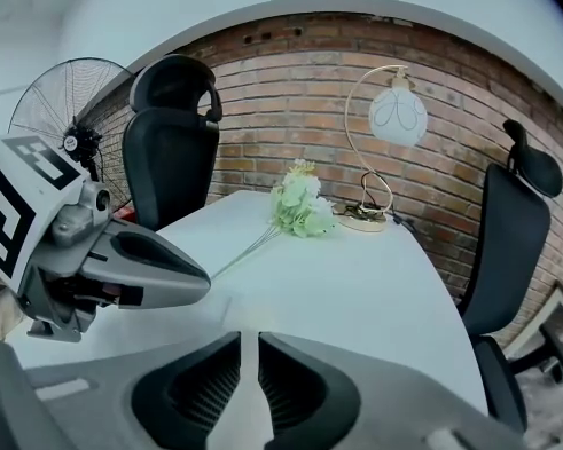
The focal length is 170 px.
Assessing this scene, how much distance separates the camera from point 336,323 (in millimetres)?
187

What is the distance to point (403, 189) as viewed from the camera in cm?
59.3

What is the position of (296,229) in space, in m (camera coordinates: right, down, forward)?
(0.030, 0.009, 0.359)

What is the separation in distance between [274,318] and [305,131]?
637 millimetres

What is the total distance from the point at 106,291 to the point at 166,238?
27.1 centimetres

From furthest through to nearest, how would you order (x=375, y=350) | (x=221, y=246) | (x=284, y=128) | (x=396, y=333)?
(x=284, y=128) > (x=221, y=246) > (x=396, y=333) > (x=375, y=350)

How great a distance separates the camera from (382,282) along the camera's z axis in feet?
0.862

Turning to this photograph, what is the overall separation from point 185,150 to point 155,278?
15.84 inches

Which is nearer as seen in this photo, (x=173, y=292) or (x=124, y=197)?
(x=173, y=292)

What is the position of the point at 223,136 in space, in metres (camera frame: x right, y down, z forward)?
(-0.242, -0.394, 0.709)

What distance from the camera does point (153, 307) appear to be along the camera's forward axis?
0.099 meters

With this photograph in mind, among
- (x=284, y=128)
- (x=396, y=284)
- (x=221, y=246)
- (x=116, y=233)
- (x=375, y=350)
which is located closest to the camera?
(x=116, y=233)

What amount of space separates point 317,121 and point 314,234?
463mm

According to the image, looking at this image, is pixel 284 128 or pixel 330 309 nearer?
pixel 330 309

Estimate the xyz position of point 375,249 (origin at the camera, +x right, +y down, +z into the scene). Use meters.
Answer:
(0.203, 0.047, 0.360)

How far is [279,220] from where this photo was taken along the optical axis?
393 millimetres

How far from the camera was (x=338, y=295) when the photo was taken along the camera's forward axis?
0.229 metres

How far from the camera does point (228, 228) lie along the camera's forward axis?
0.386 m

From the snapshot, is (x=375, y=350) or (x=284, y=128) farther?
(x=284, y=128)

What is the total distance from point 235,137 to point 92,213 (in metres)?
0.713

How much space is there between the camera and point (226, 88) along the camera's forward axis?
0.627 meters

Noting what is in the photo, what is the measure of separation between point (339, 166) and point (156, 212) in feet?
1.984

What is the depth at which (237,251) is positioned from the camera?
30.4 cm
